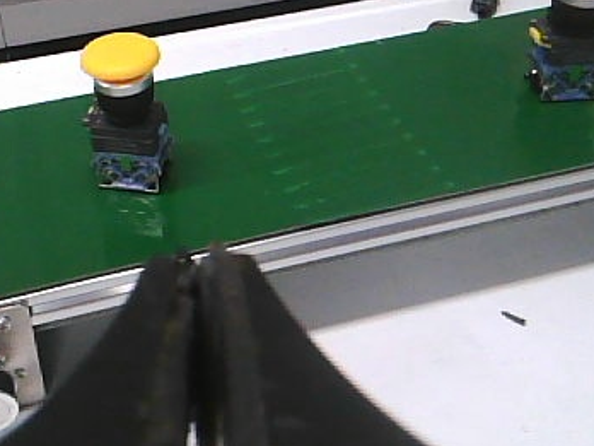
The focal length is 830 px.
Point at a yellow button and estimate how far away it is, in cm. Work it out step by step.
Location: (118, 57)
Edges: (82, 58), (159, 58)
Size in pixels = 159 - 82 = 77 px
Real size: about 3.6 cm
Distance from the camera = focal length * real size / size in pixels = 830 * 3.6 / 77 = 38.8 cm
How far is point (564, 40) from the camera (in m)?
0.448
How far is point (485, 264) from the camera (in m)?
0.463
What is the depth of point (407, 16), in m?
0.692
